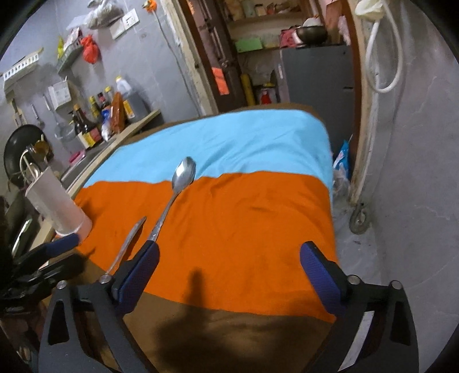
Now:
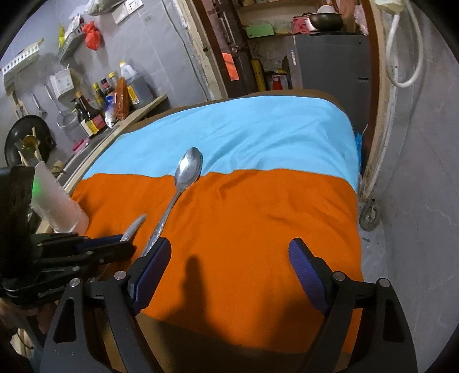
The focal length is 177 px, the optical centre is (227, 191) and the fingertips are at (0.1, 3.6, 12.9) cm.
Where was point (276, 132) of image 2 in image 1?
[258, 141]
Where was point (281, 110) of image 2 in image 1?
[264, 122]
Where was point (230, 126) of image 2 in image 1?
[219, 138]
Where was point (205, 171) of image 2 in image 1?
[197, 176]
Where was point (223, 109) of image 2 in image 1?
[213, 123]
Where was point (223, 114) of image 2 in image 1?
[213, 128]
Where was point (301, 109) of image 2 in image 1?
[280, 120]
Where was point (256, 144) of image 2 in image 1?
[241, 152]
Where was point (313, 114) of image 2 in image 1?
[291, 124]
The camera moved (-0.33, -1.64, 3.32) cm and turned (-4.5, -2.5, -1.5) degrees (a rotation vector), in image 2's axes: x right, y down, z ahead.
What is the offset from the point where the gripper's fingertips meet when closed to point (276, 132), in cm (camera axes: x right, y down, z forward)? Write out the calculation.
Match in image 1: (258, 141)
Lens distortion: small
Without the rotation = (258, 141) rotated by (4.5, 2.5, 1.5) degrees = (268, 126)
Disparity in x = 268 - 276 = -8 px, too small to triangulate
Estimated depth ≈ 19.7 cm
Right of the camera ≈ 5.8 cm
Down from the camera ≈ -7.1 cm
Offset = (right, down, depth) - fingertips = (5.8, -7.1, 19.7) - (0.1, 3.6, 12.9) = (5.7, -10.7, 6.8) cm
Between the fingers? no
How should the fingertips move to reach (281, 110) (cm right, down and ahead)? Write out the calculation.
Match in image 1: (264, 122)
Lens distortion: too large to triangulate
Estimated depth ≈ 21.8 cm
Right of the camera ≈ 7.5 cm
Down from the camera ≈ -11.2 cm
Offset = (right, down, depth) - fingertips = (7.5, -11.2, 21.8) - (0.1, 3.6, 12.9) = (7.4, -14.8, 8.9) cm
Between the fingers? no
